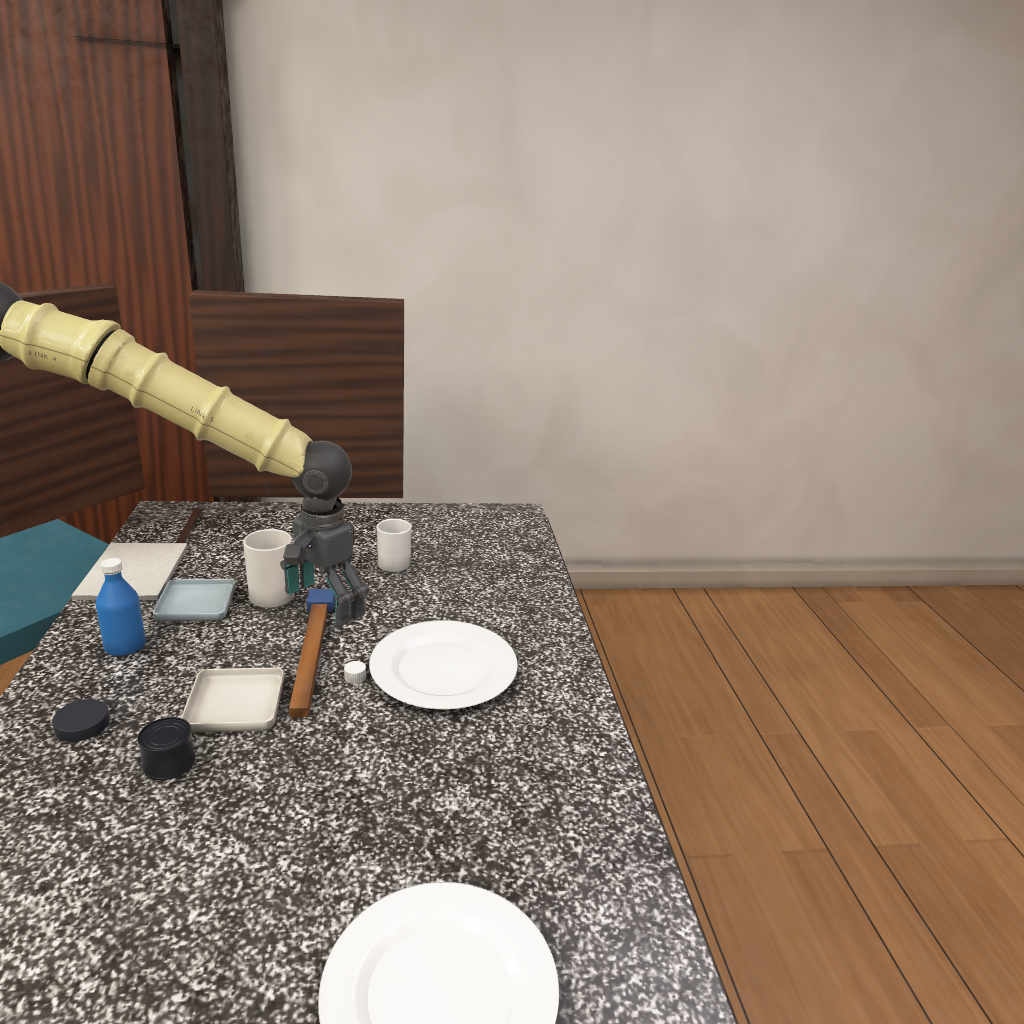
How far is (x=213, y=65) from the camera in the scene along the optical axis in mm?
2228

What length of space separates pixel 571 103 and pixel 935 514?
7.290 feet

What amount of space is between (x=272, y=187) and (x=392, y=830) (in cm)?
211.8

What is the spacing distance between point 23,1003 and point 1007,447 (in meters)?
3.585

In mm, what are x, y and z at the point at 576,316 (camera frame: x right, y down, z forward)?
(227, -688, 2790)

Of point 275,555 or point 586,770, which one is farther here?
point 275,555

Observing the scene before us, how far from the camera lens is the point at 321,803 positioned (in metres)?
1.109

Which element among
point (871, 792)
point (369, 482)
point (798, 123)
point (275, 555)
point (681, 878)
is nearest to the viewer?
point (681, 878)

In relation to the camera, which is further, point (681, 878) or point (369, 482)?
point (369, 482)

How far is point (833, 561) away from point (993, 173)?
1551 mm

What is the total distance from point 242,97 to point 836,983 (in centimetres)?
281.1

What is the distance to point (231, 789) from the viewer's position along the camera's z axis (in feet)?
3.681

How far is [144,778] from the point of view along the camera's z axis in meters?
1.130

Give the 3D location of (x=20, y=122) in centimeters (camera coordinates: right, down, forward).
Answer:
(-139.3, -110.4, 224.6)

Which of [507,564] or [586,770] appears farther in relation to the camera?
[507,564]

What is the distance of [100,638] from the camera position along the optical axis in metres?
1.425

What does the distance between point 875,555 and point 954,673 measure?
0.687 metres

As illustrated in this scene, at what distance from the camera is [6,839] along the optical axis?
102.2 centimetres

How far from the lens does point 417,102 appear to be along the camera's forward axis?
2445mm

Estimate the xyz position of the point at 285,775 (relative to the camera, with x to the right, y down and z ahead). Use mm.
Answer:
(-330, 383, 1153)

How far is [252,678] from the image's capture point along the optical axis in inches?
52.87

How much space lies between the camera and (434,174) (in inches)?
99.90

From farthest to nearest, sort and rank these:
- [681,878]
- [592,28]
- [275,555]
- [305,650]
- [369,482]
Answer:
[592,28], [369,482], [275,555], [305,650], [681,878]
